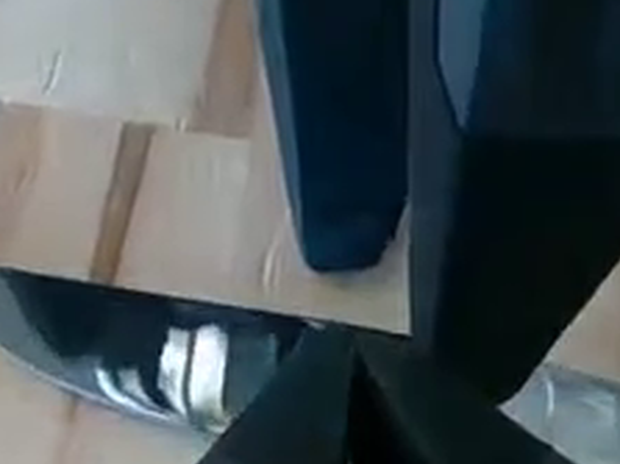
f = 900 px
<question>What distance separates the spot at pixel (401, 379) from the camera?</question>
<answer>Roughly 92 millimetres.</answer>
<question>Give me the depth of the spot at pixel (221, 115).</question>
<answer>The camera is 144 millimetres from the spot at pixel (221, 115).</answer>
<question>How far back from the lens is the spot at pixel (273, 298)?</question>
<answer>It's roughly 130 millimetres from the lens.</answer>
